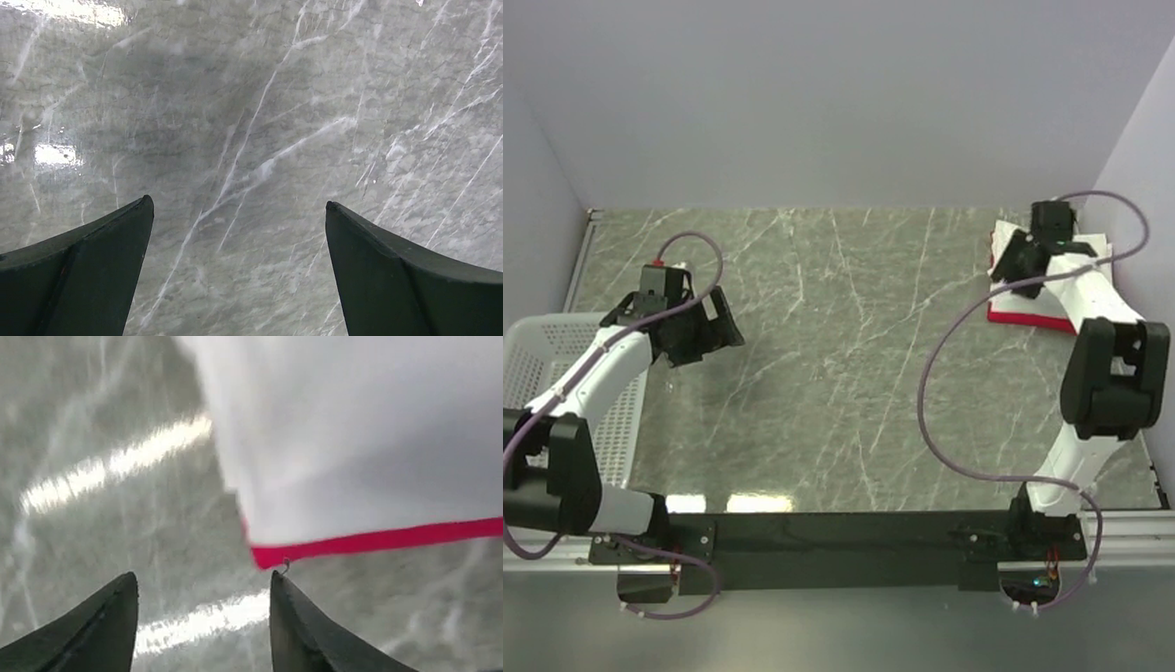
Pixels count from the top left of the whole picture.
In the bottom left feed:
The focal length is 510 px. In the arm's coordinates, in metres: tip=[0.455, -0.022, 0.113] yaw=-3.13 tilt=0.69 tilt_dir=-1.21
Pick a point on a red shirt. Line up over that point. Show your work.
Red shirt: at (443, 536)
Where the gripper would land: (248, 539)
Error right in the image ≈ 0.075 m
Error up in the image ≈ 0.002 m
Image right, in the arm's axes = (cos(yaw), sin(yaw)) = (cos(-3.13), sin(-3.13)) = (-1.000, -0.012)
Image up, in the arm's axes = (-sin(yaw), cos(yaw)) = (0.012, -1.000)
Move = error right × image right + error up × image up = 0.075 × (-1.000, -0.012) + 0.002 × (0.012, -1.000) = (-0.075, -0.003) m
Goal = tip + move = (0.455, -0.022) + (-0.075, -0.003) = (0.380, -0.025) m
Distance to move = √((-0.075)² + (-0.003)²) = 0.075 m
Lined up to begin with (within 0.02 m)? 0.075 ≥ 0.02, so no
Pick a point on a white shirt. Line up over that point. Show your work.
White shirt: at (403, 362)
Where the gripper would land: (248, 539)
Error right in the image ≈ 0.054 m
Error up in the image ≈ 0.066 m
Image right, in the arm's axes = (cos(yaw), sin(yaw)) = (cos(-3.13), sin(-3.13)) = (-1.000, -0.012)
Image up, in the arm's axes = (-sin(yaw), cos(yaw)) = (0.012, -1.000)
Move = error right × image right + error up × image up = 0.054 × (-1.000, -0.012) + 0.066 × (0.012, -1.000) = (-0.053, -0.067) m
Goal = tip + move = (0.455, -0.022) + (-0.053, -0.067) = (0.402, -0.089) m
Distance to move = √((-0.053)² + (-0.067)²) = 0.085 m
Lined up to begin with (within 0.02 m)? 0.085 ≥ 0.02, so no
